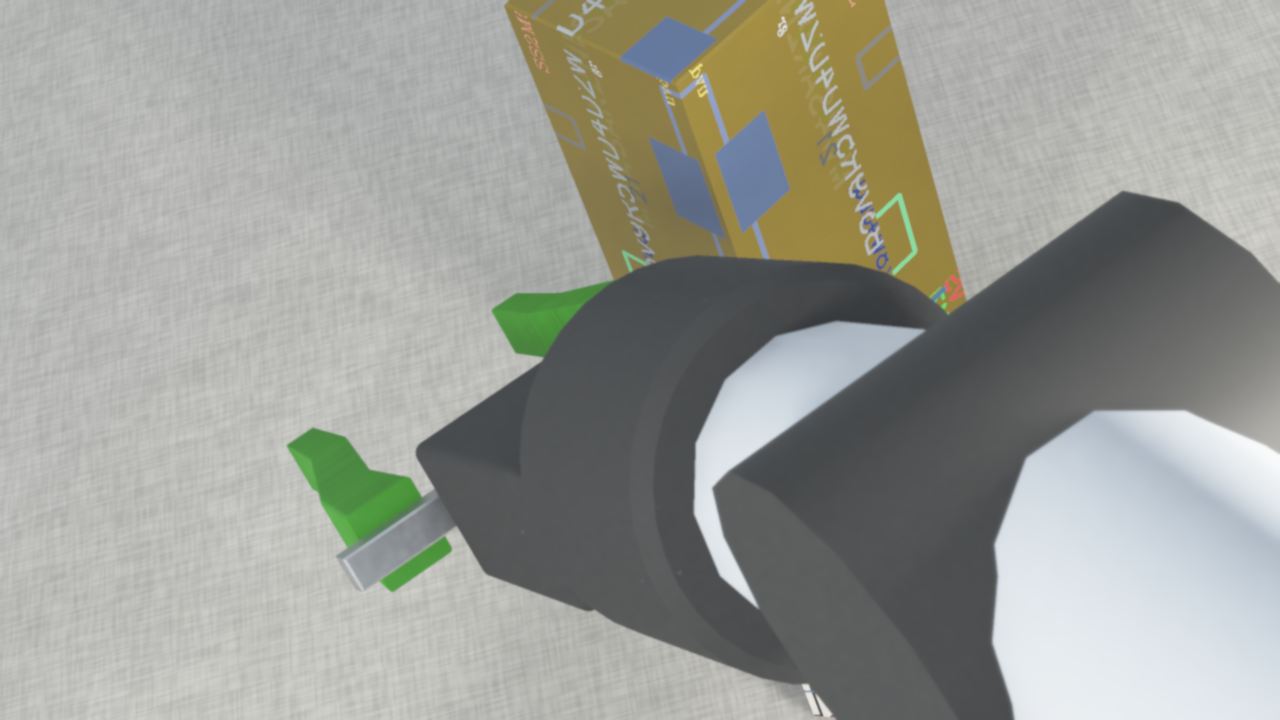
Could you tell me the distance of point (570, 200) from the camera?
0.958 metres

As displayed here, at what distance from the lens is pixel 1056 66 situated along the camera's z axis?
3.072 ft

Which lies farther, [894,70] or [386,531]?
[894,70]

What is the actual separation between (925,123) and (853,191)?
186 millimetres

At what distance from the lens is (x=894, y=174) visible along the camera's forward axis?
766mm

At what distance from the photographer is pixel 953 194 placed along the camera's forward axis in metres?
0.908

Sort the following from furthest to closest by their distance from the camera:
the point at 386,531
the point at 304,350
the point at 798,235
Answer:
the point at 304,350, the point at 798,235, the point at 386,531

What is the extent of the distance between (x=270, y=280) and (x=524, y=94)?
0.117 meters

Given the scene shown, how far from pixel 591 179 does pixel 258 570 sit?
0.195 m

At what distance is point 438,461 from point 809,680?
137 millimetres

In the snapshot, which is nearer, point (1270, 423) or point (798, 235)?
point (1270, 423)

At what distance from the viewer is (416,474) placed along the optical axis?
888 millimetres

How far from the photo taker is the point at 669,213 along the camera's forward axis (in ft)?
2.445

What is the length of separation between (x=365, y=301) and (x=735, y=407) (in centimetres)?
51.2

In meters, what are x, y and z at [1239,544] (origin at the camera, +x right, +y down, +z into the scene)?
(0.074, 0.023, 0.338)

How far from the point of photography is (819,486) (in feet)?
1.241

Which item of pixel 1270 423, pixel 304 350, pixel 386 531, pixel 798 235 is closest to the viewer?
pixel 1270 423

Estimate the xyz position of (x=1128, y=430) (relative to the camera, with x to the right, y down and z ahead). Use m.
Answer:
(0.066, 0.010, 0.370)

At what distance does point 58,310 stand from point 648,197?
327mm

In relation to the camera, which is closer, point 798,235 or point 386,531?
point 386,531

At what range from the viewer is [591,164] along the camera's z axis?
0.761 meters

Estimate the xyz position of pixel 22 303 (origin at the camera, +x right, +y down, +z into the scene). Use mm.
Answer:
(-226, -21, 1003)

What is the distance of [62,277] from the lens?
1007 mm
